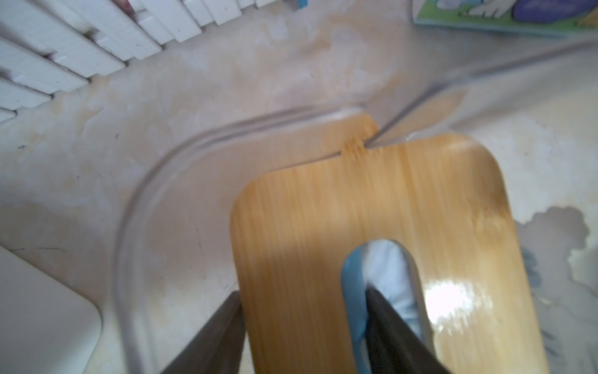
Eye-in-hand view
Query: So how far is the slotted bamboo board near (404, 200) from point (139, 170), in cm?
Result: It comes to 17.7 cm.
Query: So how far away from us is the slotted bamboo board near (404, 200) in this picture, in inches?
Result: The slotted bamboo board near (404, 200) sits about 3.1 in away.
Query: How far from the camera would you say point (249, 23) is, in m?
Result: 0.154 m or so.
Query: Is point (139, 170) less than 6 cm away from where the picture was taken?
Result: No.
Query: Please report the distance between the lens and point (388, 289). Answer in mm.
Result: Point (388, 289) sits about 81 mm away.
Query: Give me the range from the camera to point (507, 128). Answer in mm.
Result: Approximately 141 mm.
